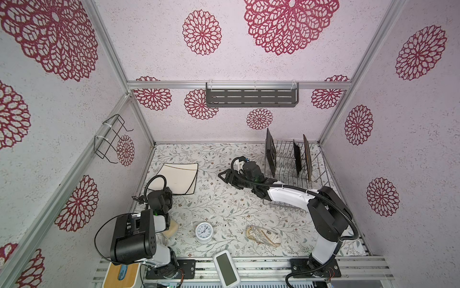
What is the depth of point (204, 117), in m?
1.128
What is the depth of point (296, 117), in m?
1.134
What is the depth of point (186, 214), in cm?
91.5
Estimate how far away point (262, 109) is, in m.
1.093
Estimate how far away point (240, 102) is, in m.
0.948
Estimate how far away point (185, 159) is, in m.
1.139
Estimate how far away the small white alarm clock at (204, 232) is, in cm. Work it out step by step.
Physical span ≈ 8.9 cm
Endpoints: (197, 225), (210, 239)
Span in pixels = √((210 − 197)² + (239 − 225)²) = 19 px
Focal length ≈ 180 px
Distance = focal length × physical span ÷ span in pixels = 180 × 8.9 ÷ 19 = 84.3 cm
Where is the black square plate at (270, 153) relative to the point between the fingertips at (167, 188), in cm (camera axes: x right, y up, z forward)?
54.2, 18.5, -1.6
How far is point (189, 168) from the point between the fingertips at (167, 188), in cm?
19.0
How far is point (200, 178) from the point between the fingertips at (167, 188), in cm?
19.7
